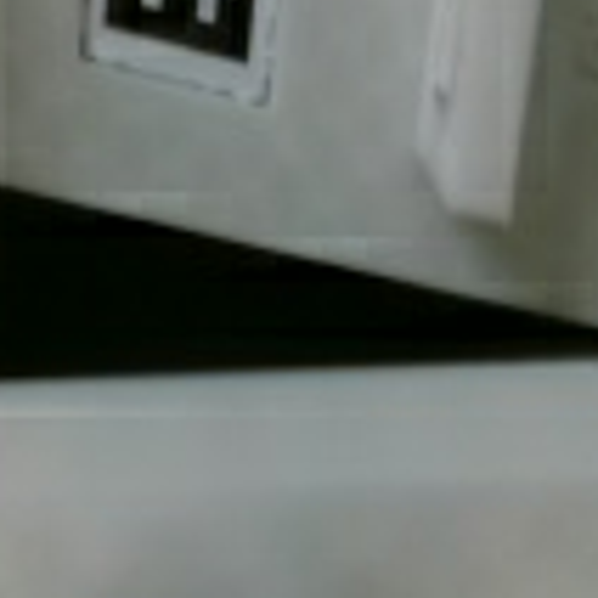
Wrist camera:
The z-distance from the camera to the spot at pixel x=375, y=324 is 5.6 inches.
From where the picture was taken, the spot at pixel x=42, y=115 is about 4.7 inches away.
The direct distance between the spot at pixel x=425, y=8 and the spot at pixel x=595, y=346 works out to 1.7 inches.
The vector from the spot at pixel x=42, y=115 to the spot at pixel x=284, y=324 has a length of 1.7 inches.
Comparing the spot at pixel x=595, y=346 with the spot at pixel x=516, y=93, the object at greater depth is the spot at pixel x=595, y=346.
